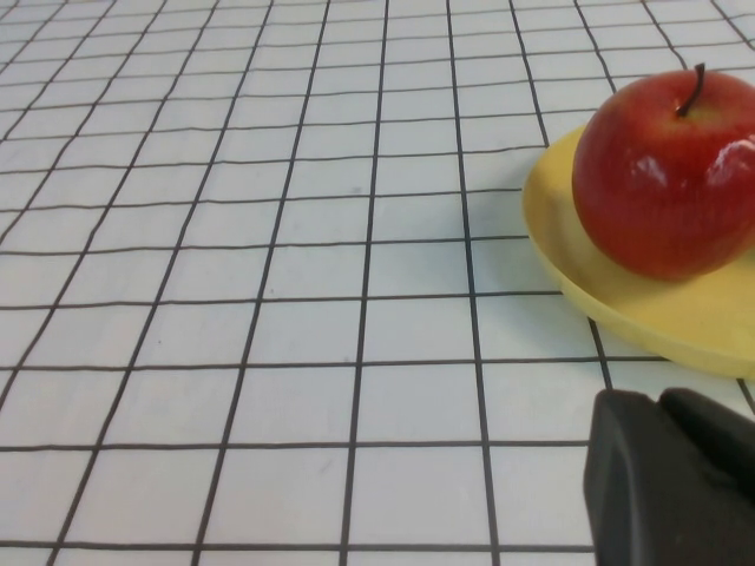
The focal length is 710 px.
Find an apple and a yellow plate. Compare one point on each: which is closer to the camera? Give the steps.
Apple: at (664, 171), depth ~ 26.2 cm
Yellow plate: at (696, 323), depth ~ 29.0 cm
Comparison: 26.2 < 29.0
Closer: apple
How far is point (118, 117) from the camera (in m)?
0.477
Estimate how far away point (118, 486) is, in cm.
26.1
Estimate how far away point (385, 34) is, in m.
0.536
